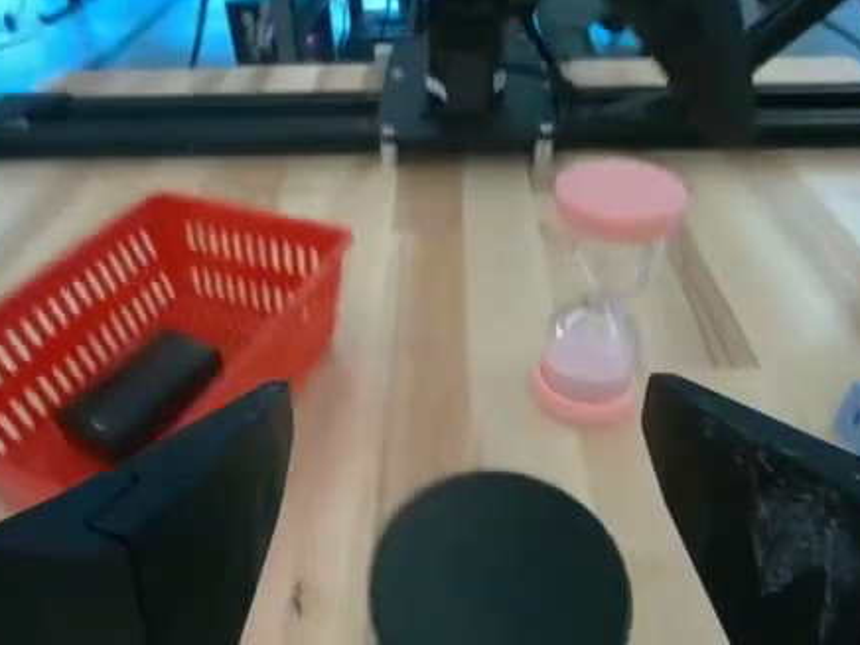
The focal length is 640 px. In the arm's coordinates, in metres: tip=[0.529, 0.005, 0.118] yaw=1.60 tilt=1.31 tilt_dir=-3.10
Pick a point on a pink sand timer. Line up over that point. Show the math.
Pink sand timer: at (622, 198)
Where the gripper would land: (476, 502)
Offset right in the image ≈ 0.056 m
Offset up in the image ≈ 0.116 m
Image right, in the arm's axes = (cos(yaw), sin(yaw)) = (cos(1.60), sin(1.60)) = (-0.029, 1.000)
Image up, in the arm's axes = (-sin(yaw), cos(yaw)) = (-1.000, -0.029)
Move = offset right * image right + offset up * image up = 0.056 * (-0.029, 1.000) + 0.116 * (-1.000, -0.029) = (-0.118, 0.053) m
Goal = tip + move = (0.529, 0.005) + (-0.118, 0.053) = (0.411, 0.058) m
Length of the move = sqrt((-0.118)^2 + 0.053^2) = 0.129 m
Lined up before moving (within 0.02 m)? 0.129 >= 0.02, so no
